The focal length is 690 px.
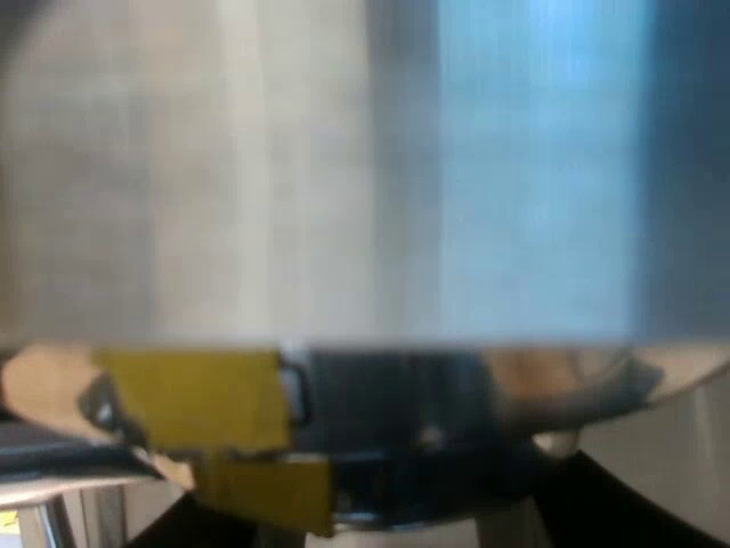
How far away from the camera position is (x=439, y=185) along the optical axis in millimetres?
112

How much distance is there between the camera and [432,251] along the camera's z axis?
114 millimetres

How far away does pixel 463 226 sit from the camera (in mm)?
115
